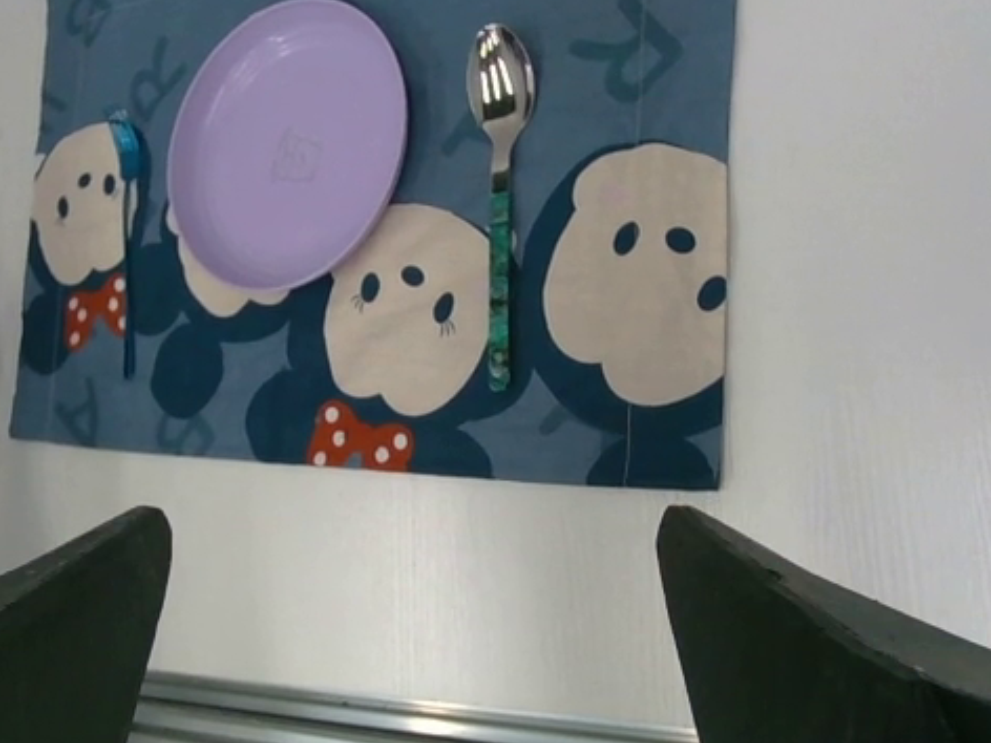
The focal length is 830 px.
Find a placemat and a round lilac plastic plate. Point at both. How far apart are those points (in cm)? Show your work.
Placemat: pixel (355, 368), depth: about 53.2 cm
Round lilac plastic plate: pixel (286, 156), depth: about 57.0 cm
Offset across the image: about 15.8 cm
Depth offset = 57.0 - 53.2 = 3.8 cm
Straight-line distance = sqrt(offset across the image^2 + depth offset^2) = sqrt(15.8^2 + 3.8^2) = 16.3 cm
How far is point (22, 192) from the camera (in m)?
0.722
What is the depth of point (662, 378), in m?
0.435
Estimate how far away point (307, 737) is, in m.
0.534
